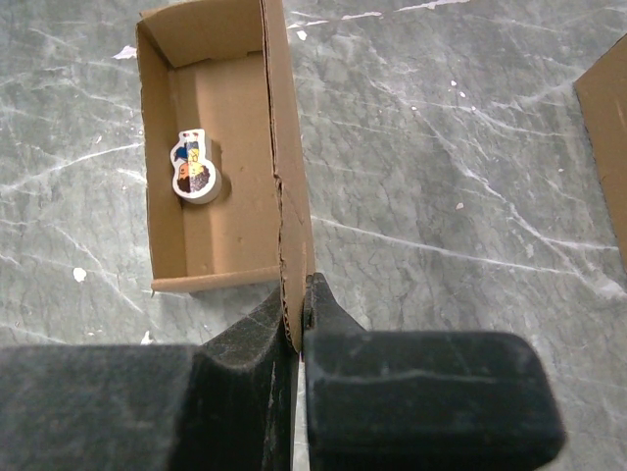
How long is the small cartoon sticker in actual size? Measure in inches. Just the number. 2.0
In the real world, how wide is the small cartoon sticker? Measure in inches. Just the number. 1.0
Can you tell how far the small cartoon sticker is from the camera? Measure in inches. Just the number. 10.4
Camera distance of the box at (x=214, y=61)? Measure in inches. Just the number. 11.6
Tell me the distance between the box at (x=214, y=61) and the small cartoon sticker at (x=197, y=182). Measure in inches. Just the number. 4.0
